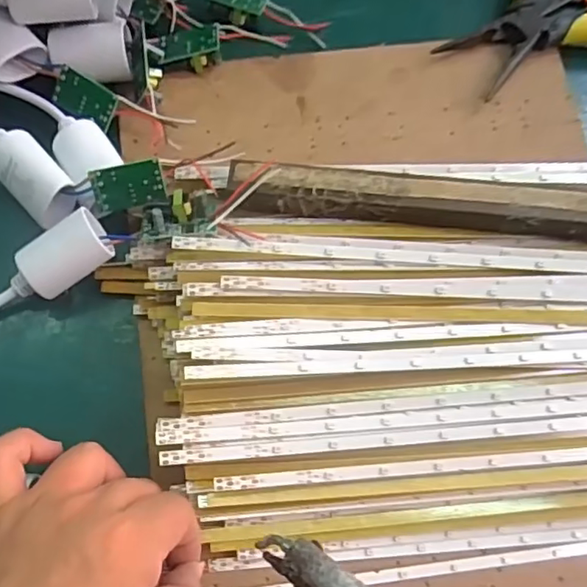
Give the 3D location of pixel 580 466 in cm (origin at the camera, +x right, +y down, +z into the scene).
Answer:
(13.2, 8.3, 27.0)

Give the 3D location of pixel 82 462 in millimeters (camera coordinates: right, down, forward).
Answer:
(-91, 72, 221)

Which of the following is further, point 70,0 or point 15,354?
point 70,0

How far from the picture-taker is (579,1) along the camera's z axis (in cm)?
41.0

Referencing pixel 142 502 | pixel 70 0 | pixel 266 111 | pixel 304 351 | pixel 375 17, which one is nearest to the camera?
pixel 142 502

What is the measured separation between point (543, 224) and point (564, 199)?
1.5cm

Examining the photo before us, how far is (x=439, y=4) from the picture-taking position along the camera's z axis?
0.40m

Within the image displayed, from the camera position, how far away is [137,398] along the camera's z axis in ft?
0.90

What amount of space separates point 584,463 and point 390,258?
0.13 metres

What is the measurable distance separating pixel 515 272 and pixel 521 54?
0.15 m

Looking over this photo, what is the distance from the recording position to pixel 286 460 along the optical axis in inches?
9.54

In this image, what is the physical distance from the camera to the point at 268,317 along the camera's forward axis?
270 mm

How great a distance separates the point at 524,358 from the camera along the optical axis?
271 mm

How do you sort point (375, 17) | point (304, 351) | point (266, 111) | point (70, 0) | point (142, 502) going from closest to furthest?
point (142, 502) < point (304, 351) < point (70, 0) < point (266, 111) < point (375, 17)

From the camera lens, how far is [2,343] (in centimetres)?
27.6

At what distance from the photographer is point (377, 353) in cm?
26.2

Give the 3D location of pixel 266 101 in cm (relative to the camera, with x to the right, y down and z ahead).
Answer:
(-1.9, -10.5, 35.6)

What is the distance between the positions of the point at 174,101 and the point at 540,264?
217mm

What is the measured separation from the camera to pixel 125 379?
27.7cm

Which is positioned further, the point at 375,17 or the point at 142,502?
the point at 375,17

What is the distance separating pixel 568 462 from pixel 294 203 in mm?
181

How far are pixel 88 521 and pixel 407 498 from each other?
0.15 metres

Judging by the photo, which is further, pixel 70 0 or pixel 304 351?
pixel 70 0
